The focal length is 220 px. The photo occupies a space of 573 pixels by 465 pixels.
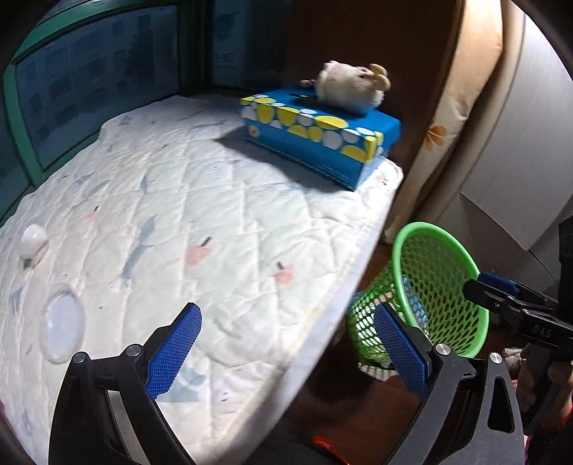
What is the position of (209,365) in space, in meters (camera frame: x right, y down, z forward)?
(-0.062, 0.100, 0.153)

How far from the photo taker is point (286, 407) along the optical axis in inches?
5.72

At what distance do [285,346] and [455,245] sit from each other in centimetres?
41.6

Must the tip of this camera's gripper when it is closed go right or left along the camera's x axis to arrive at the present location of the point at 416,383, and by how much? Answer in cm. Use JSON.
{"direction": "right", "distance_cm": 4.9}

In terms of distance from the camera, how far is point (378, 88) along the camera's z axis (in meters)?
0.221

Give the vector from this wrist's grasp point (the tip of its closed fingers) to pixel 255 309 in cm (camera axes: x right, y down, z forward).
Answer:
(-2.7, 2.3, 5.6)

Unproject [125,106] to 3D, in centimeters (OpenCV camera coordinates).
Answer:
(-51.2, -43.6, 46.0)

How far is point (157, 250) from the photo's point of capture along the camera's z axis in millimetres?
216

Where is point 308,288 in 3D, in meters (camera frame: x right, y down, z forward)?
(0.021, 0.043, 0.205)

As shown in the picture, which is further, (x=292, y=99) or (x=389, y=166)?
(x=389, y=166)

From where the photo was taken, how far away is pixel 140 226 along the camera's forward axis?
23.5cm

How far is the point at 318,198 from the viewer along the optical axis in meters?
0.281

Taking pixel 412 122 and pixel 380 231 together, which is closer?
pixel 380 231

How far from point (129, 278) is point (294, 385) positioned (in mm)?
195

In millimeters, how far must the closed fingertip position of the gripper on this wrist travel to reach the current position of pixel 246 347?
68

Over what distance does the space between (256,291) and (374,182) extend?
0.806 ft

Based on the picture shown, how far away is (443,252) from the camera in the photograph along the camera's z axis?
15.30 inches

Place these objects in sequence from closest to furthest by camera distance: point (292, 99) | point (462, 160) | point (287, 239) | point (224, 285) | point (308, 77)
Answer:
point (224, 285), point (287, 239), point (292, 99), point (308, 77), point (462, 160)

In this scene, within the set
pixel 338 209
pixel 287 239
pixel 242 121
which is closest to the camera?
pixel 287 239

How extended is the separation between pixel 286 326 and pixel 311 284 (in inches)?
1.91

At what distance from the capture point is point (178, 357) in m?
0.079

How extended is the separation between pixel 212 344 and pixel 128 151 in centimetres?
43.2

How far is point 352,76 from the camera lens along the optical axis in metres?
0.227

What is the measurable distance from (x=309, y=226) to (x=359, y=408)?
0.708m

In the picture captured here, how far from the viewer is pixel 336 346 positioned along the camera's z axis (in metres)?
0.710

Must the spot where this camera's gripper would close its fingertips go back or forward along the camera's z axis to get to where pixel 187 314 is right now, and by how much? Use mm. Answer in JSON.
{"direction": "back", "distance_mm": 36}
